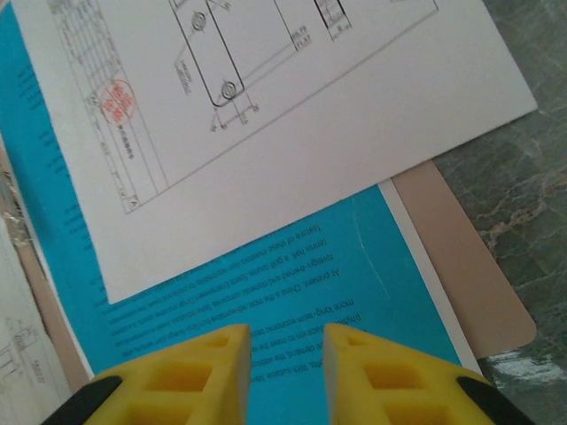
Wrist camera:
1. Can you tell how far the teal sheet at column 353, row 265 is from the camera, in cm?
13
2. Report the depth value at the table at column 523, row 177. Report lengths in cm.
11
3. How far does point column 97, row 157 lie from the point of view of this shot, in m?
0.20
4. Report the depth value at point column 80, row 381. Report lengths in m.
0.23
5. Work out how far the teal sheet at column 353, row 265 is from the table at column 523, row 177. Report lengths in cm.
6
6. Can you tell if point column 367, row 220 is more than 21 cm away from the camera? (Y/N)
N
